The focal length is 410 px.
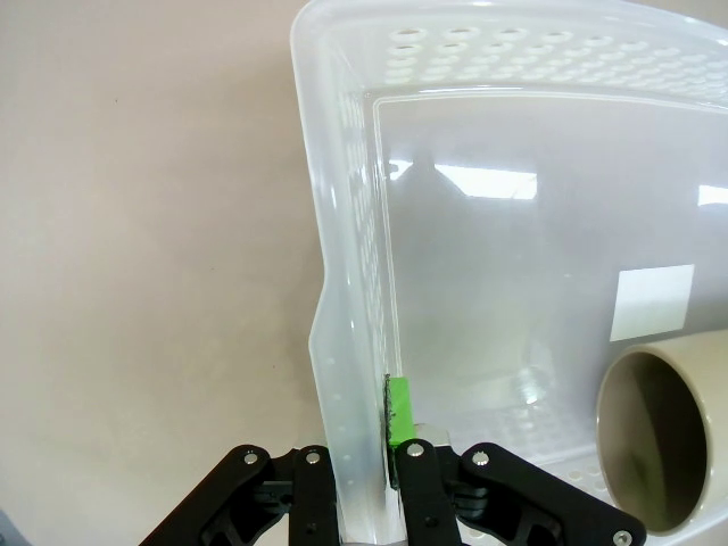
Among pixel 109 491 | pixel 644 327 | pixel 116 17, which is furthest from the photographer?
pixel 109 491

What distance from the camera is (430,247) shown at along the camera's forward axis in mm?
166

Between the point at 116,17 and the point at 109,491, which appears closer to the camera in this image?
the point at 116,17

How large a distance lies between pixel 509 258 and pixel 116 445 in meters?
0.252

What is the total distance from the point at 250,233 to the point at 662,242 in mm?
189

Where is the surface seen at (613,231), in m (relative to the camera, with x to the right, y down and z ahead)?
(0.111, -0.021, 0.159)

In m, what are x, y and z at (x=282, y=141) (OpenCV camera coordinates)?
(-0.032, -0.054, 0.154)

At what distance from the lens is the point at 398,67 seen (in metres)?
0.119

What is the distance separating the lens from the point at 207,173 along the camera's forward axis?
15.9 cm

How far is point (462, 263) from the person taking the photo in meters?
0.167

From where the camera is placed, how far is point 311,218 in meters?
0.163

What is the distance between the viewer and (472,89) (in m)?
0.143

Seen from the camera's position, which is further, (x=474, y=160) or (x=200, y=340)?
(x=200, y=340)

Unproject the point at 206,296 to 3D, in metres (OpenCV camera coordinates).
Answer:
(-0.071, 0.008, 0.177)

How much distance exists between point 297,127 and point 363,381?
102 millimetres

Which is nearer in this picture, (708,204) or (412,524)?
(412,524)

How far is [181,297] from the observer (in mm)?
178

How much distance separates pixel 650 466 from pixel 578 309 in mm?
96

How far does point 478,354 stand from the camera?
18.0 cm

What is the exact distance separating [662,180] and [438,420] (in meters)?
0.158

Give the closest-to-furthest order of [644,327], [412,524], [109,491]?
[412,524]
[644,327]
[109,491]

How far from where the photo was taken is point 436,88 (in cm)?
14.2

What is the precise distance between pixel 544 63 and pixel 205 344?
0.601 ft
